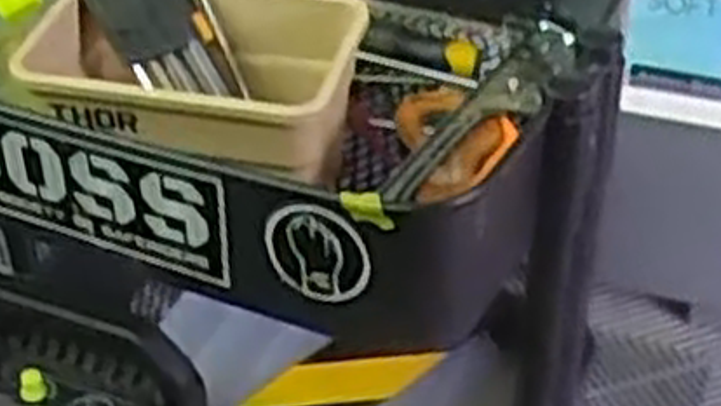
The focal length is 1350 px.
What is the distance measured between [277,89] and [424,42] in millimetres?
123

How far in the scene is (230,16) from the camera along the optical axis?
695 mm

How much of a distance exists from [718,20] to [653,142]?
0.159 m

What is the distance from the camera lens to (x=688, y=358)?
1.645 meters

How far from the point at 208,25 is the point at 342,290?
0.166m

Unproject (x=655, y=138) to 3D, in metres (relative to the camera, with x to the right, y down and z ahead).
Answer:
(0.322, -0.070, 1.497)

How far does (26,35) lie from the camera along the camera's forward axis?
2.276 feet

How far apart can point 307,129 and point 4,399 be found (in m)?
0.344

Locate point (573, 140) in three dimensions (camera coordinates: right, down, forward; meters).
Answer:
(0.103, -0.030, 0.658)

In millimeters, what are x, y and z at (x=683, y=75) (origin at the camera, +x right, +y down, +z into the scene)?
(337, -133, 1436)

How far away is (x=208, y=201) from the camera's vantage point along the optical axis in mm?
613

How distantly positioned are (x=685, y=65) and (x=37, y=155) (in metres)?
0.933

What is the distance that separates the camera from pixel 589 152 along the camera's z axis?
2.234 ft

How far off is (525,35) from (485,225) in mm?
259

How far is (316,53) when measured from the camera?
0.699 meters

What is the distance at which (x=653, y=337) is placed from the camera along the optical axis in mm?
1661

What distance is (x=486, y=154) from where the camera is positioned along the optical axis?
2.393 feet

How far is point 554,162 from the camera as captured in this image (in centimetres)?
65.9
